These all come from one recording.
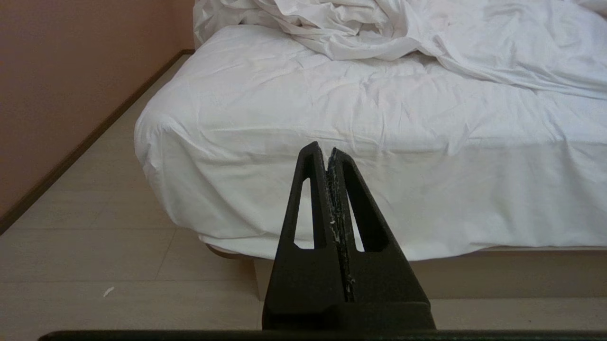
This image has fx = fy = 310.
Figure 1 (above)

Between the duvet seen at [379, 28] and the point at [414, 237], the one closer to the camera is the point at [414, 237].
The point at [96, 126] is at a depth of 1.44 metres.
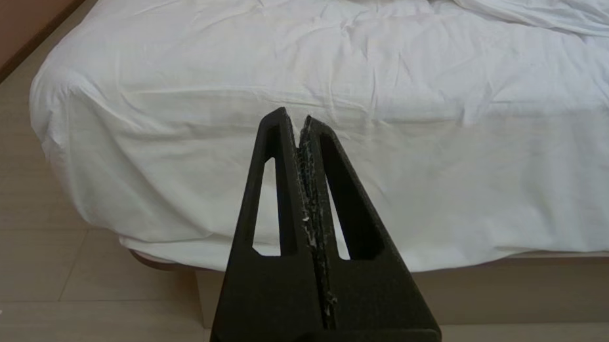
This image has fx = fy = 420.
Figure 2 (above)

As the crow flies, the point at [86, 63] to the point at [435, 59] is 0.41 metres.
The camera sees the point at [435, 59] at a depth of 0.51 metres.
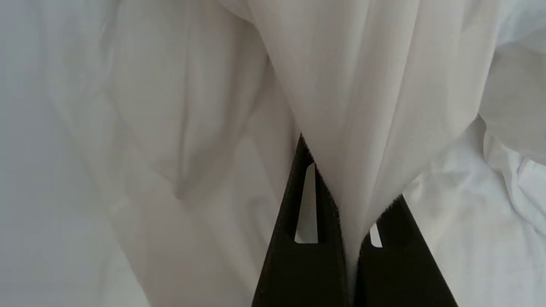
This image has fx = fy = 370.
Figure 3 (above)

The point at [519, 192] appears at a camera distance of 0.22 metres.
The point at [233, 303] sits 0.18 metres from the camera.
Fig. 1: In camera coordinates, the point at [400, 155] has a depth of 0.48 metres.
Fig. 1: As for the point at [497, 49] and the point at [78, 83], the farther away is the point at [78, 83].
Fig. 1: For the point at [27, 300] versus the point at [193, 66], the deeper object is the point at [27, 300].
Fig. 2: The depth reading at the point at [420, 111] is 0.48 metres.
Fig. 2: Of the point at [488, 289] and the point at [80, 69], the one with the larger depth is the point at [488, 289].
